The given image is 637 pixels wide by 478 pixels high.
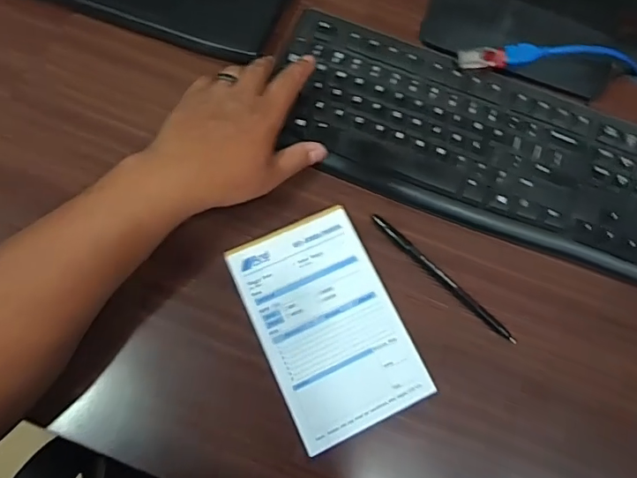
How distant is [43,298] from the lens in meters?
0.324

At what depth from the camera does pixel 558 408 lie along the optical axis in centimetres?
39.9

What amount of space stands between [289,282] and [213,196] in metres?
0.092

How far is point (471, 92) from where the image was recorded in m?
0.452

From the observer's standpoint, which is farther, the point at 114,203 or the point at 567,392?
the point at 567,392

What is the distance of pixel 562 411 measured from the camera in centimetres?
39.8

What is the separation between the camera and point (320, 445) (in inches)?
14.11

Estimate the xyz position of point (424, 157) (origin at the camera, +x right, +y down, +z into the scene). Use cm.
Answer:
(9.3, -7.1, 42.8)

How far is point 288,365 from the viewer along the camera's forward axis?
377mm

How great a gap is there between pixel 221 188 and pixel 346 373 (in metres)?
0.170

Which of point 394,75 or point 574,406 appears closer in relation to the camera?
point 574,406

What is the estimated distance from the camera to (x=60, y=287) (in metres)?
0.329

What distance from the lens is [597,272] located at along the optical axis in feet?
1.333

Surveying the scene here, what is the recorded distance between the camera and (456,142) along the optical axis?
1.425ft

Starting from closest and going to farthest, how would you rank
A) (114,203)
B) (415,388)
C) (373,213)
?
(114,203)
(415,388)
(373,213)

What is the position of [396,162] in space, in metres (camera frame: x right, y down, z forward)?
(0.068, -0.066, 0.428)

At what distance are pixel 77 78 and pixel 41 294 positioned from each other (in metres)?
0.255

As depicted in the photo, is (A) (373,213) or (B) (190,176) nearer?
(B) (190,176)

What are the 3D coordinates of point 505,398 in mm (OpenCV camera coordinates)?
(148, 126, 389)

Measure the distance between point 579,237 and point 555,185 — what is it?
0.160ft

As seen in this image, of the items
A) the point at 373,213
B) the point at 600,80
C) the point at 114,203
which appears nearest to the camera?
the point at 114,203

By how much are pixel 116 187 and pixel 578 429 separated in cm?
40.0

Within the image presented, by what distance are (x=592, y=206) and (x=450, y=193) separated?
124mm
